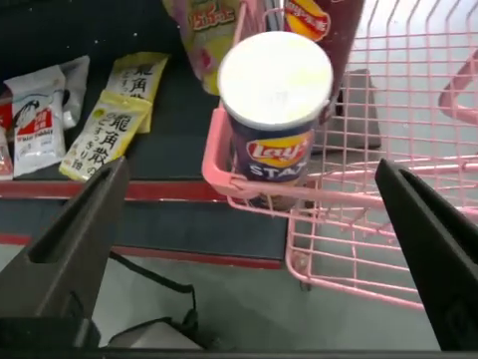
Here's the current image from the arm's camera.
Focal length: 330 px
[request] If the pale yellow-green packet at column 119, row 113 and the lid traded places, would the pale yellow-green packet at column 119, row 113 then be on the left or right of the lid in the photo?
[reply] right
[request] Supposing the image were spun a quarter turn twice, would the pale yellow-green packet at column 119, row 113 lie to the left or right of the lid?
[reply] right
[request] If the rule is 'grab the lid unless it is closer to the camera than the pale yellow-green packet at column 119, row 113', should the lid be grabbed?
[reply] no
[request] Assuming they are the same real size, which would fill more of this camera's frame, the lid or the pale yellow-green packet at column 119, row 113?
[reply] the lid
